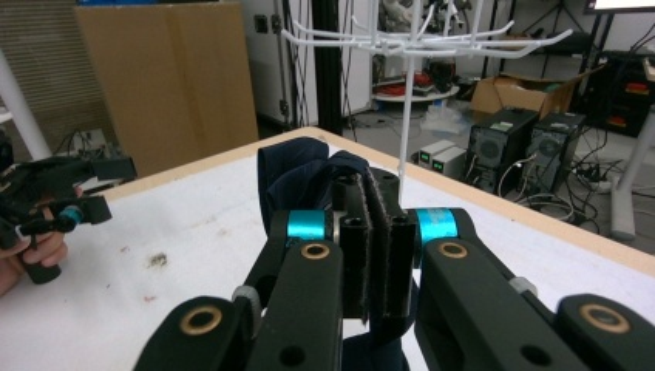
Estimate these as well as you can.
The surface at (87, 207) has a depth from the camera of 27.0 cm.
From where the picture was taken, the dark cloth at pixel (298, 181) is about 12.7 cm away.
The surface at (385, 252) sits 8.2 cm from the camera.
